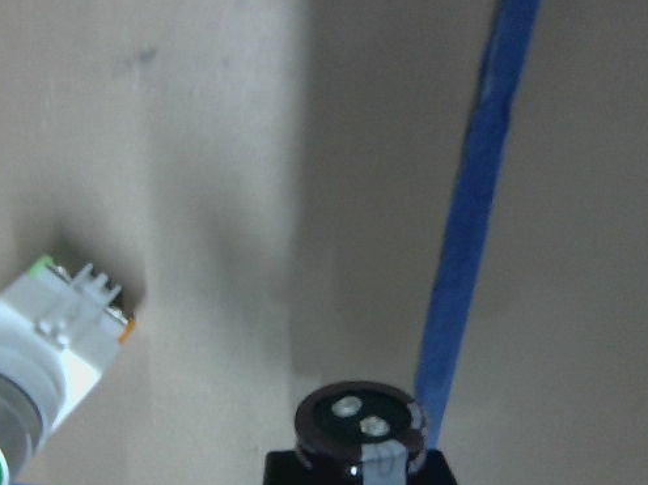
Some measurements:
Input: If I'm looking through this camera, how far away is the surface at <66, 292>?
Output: 162 mm
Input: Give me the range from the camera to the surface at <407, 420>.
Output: 140 mm
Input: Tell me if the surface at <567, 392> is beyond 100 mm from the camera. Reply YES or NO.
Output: YES
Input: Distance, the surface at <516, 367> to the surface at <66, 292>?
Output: 129 mm
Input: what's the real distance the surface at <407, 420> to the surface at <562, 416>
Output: 67 mm
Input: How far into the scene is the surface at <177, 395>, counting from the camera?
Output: 186 mm
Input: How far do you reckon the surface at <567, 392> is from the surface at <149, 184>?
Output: 134 mm
